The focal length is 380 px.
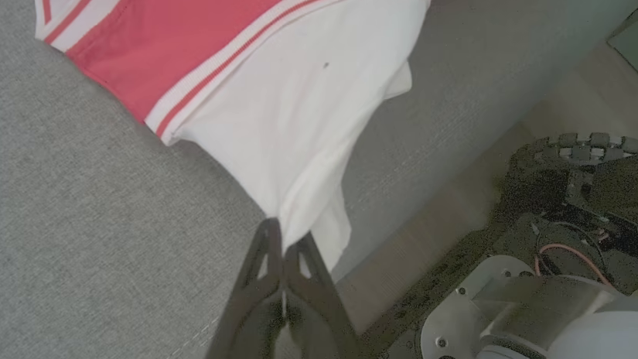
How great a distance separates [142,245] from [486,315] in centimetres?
37.6

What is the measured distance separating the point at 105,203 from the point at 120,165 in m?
0.021

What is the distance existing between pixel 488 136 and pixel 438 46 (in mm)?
70

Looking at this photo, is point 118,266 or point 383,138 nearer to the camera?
point 118,266

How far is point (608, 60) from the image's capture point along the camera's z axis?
0.805 metres

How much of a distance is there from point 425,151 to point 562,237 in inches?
13.65

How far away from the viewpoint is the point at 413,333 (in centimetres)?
43.3

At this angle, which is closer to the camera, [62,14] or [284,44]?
[284,44]

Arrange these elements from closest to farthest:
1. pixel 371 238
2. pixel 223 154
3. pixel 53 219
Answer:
1. pixel 223 154
2. pixel 53 219
3. pixel 371 238

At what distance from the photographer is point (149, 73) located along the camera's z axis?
0.184 metres

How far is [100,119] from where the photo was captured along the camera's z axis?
0.190m

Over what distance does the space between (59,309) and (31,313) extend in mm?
13

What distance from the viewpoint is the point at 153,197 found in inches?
7.56

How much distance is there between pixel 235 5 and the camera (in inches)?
7.53

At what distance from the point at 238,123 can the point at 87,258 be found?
4.26 inches

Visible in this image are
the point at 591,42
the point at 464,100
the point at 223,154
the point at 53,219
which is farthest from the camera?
the point at 591,42

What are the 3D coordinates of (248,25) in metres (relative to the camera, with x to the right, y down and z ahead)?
(-0.034, -0.073, 0.180)

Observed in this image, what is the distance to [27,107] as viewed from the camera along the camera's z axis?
18.0 centimetres

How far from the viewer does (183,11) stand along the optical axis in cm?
19.4

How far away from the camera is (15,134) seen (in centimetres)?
17.7

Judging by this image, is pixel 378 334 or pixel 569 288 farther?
pixel 378 334

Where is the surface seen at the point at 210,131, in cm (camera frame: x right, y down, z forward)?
(-4.6, -2.1, 15.8)

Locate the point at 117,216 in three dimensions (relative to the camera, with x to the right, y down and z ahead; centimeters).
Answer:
(-10.4, 1.9, 18.5)
